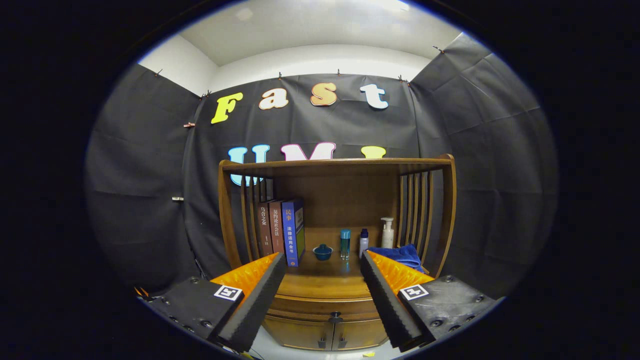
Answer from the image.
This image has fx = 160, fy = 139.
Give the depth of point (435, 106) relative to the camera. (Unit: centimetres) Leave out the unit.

81.3

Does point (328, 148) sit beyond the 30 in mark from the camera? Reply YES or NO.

YES

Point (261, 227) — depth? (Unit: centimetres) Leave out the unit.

50.4

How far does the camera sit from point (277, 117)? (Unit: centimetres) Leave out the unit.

97.2

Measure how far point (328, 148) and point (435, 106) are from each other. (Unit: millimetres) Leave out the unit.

859

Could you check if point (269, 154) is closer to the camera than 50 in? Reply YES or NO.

YES

